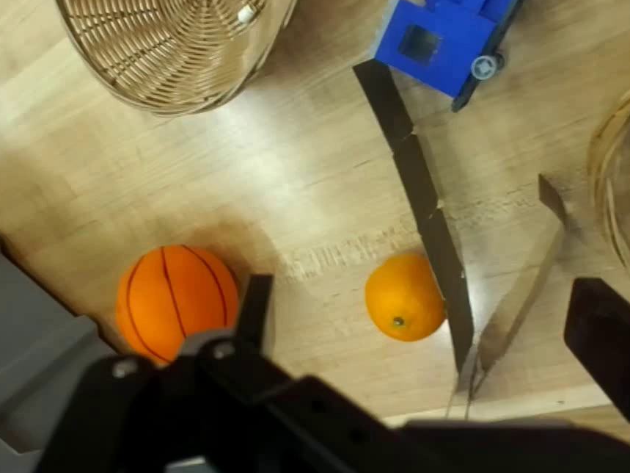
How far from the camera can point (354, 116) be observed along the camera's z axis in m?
0.351

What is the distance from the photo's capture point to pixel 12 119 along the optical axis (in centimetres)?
44.9

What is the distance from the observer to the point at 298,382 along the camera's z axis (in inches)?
3.74

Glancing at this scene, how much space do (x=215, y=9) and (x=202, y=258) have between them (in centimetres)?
16.9

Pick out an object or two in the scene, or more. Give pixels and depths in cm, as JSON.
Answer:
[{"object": "cardboard", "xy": [433, 230], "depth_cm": 33.6}]

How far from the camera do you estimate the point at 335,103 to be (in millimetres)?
353

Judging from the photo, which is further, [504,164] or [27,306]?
[27,306]

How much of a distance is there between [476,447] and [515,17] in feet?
0.900

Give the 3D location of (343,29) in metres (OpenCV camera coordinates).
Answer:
(0.018, -0.128, 0.334)

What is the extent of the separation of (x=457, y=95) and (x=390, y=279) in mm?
118

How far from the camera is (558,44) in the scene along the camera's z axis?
295 mm

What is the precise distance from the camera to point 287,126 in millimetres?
371

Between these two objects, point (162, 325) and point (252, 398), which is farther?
point (162, 325)

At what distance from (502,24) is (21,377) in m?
0.425

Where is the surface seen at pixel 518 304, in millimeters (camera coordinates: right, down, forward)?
(137, 46, 360)

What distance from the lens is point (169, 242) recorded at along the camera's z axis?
1.463ft

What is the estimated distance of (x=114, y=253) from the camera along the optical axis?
1.548ft
